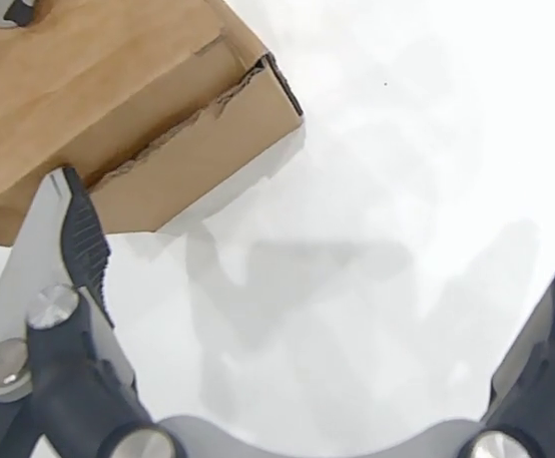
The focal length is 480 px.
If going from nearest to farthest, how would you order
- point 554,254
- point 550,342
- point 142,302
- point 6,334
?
point 550,342
point 6,334
point 554,254
point 142,302

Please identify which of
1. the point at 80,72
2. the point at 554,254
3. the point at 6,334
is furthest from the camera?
the point at 554,254

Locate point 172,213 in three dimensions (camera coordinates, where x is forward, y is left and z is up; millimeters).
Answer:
(205, 44, 7)

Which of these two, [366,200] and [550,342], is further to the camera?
[366,200]

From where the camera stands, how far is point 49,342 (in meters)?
0.082

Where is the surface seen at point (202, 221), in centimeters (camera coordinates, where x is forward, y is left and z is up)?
(21.4, 3.3, 0.4)

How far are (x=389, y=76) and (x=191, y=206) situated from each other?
10.1 cm

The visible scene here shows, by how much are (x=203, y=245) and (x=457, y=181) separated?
4.33 inches

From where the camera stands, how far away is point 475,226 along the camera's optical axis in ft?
0.636

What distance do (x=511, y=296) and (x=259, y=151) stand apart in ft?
0.389

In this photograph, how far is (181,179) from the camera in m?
0.176

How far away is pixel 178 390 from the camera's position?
217 millimetres

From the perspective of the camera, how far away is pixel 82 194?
11.3 centimetres

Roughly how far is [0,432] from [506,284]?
0.172 metres

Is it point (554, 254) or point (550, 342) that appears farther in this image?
point (554, 254)

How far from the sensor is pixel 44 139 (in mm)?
125

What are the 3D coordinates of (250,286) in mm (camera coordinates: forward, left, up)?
(211, 13, -23)

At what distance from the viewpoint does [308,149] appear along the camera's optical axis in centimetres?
20.5

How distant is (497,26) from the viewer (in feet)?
0.618

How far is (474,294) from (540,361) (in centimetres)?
13.1

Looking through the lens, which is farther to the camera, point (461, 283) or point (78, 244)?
point (461, 283)

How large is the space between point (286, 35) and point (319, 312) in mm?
120

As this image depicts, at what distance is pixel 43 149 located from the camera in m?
0.125
